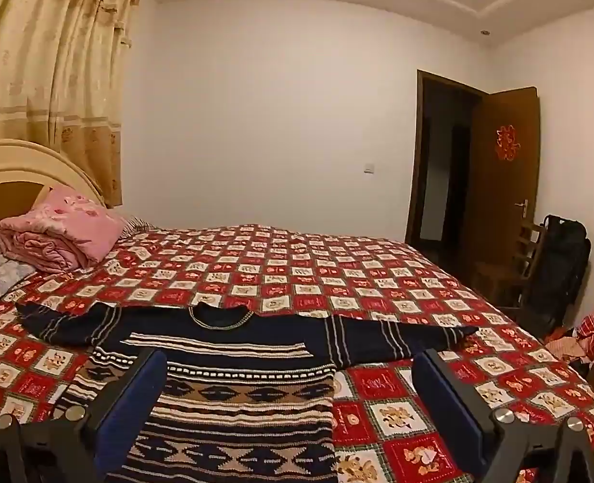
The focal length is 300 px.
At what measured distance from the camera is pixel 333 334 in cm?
63.1

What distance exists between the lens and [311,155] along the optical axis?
2.40 metres

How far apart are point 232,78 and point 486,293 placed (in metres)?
2.66

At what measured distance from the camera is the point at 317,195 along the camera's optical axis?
8.140ft

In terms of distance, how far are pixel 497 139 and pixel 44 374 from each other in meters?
3.31

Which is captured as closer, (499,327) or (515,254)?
(499,327)

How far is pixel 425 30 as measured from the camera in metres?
2.18

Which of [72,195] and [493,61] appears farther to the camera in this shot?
[493,61]

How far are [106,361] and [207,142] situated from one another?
2074 millimetres

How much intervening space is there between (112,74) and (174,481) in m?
2.16

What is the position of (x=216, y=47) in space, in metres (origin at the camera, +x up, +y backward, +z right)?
(1.650, -2.045, -0.658)

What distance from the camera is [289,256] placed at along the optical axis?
124.5 centimetres

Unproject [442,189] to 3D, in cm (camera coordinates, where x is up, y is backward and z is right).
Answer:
(84.0, -413.2, 223.5)

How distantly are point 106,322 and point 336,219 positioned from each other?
7.079 feet

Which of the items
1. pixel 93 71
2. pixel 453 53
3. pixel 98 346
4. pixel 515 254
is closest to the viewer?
pixel 98 346

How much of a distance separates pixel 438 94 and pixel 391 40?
1.01 m

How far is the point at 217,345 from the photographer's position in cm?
56.4

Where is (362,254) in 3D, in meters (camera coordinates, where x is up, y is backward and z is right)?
(-0.059, -1.322, 0.297)

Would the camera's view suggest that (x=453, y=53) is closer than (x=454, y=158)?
Yes

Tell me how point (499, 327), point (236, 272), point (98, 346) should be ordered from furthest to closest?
1. point (236, 272)
2. point (499, 327)
3. point (98, 346)

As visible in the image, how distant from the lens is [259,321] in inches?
26.28

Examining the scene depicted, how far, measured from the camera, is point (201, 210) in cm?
232.5

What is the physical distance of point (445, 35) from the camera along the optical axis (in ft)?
7.22
